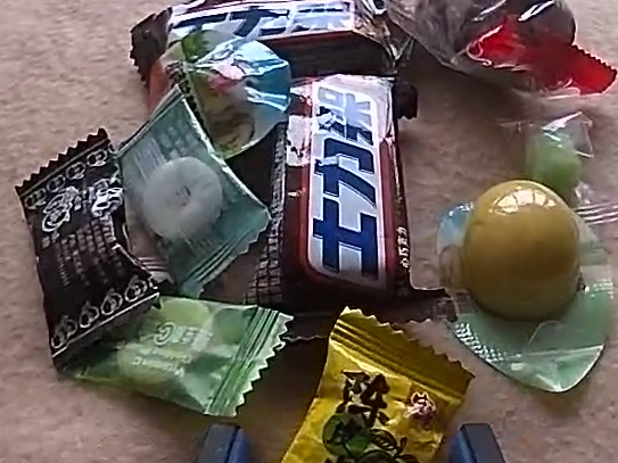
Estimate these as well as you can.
Horizontal centring check: should the yellow ball move left or right, with the camera held still?
[A] left
[B] right
A
Quick check: is the yellow ball less than 5 centimeters wide?
[A] No
[B] Yes
B
